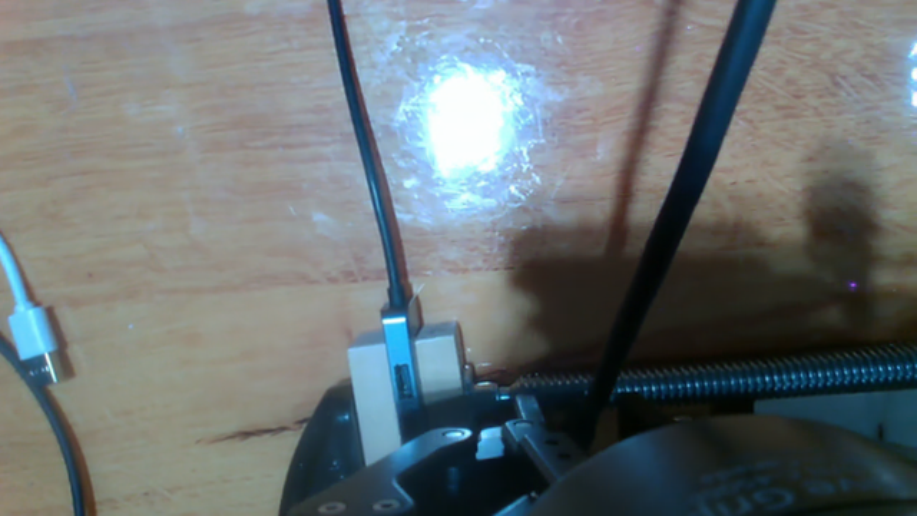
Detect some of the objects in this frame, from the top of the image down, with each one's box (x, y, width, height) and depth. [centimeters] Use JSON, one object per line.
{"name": "black cable", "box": [328, 0, 80, 308], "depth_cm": 23.9}
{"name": "white USB cable", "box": [0, 234, 60, 150], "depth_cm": 24.6}
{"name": "black cable", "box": [0, 335, 86, 181], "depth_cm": 25.5}

